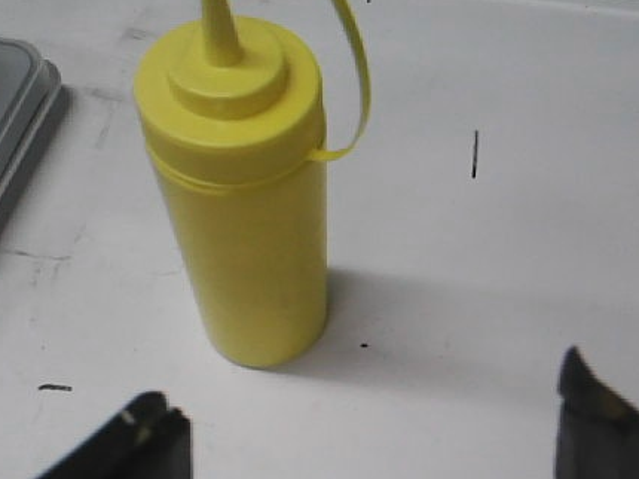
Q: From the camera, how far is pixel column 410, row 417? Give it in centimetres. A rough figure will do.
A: Roughly 34 centimetres.
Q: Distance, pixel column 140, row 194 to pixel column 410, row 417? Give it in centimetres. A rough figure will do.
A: Roughly 20 centimetres.
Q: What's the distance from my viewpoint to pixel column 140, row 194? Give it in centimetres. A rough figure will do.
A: Roughly 42 centimetres.
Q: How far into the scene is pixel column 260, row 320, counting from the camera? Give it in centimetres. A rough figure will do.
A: Roughly 32 centimetres.
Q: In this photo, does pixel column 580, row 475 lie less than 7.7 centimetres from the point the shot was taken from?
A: No.
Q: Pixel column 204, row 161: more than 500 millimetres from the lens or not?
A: No.
